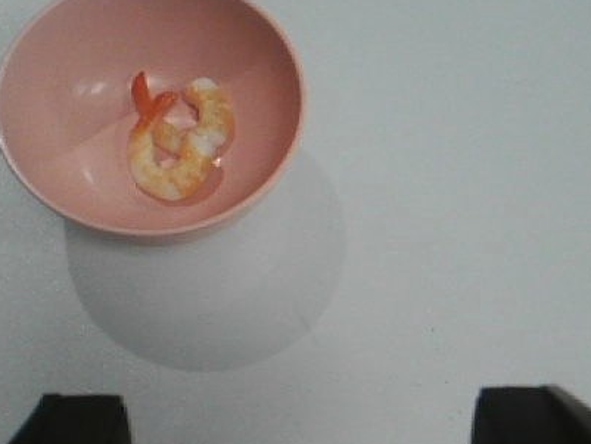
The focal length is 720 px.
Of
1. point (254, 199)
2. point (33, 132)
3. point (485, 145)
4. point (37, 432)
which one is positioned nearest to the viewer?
point (37, 432)

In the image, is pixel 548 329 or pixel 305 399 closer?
pixel 305 399

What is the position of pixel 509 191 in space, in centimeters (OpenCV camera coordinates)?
(11.2, -1.6, 38.3)

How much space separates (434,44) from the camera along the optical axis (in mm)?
418

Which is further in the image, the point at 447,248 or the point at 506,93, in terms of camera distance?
the point at 506,93

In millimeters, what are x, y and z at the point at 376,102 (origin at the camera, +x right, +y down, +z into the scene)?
(44, -65, 399)

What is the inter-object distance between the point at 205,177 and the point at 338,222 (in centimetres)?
7.0

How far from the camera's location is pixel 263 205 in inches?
14.51

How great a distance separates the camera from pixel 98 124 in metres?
0.363

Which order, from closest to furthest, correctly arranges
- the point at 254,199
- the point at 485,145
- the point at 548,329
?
1. the point at 254,199
2. the point at 548,329
3. the point at 485,145

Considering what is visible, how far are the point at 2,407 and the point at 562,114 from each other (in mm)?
322

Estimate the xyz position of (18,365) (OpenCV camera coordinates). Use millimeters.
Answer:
(-126, 65, 327)

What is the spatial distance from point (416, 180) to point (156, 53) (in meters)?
0.148

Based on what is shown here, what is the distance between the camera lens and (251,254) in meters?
0.357

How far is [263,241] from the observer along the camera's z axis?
0.361 metres

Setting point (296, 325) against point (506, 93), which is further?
point (506, 93)

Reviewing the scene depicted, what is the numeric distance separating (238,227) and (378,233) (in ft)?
0.232

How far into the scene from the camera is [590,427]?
0.300 ft

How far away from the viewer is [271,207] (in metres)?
0.368

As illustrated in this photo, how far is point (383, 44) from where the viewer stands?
415 mm

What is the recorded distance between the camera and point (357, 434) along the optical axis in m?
0.326

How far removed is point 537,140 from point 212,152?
17.6cm

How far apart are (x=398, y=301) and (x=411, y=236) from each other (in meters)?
0.036
